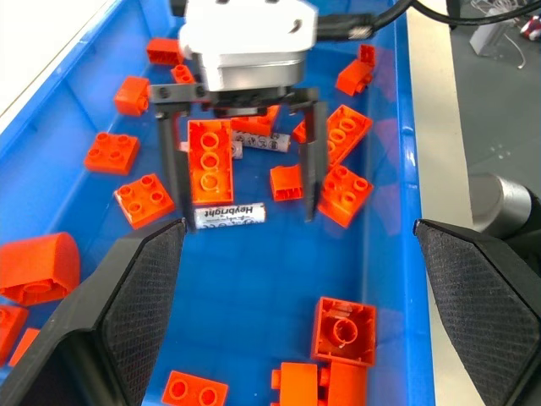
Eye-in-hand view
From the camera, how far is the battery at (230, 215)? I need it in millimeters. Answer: 205
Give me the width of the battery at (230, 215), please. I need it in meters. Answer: 0.013
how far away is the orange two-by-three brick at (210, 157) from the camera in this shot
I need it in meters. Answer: 0.219
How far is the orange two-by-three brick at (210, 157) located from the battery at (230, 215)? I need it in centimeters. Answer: 4.3
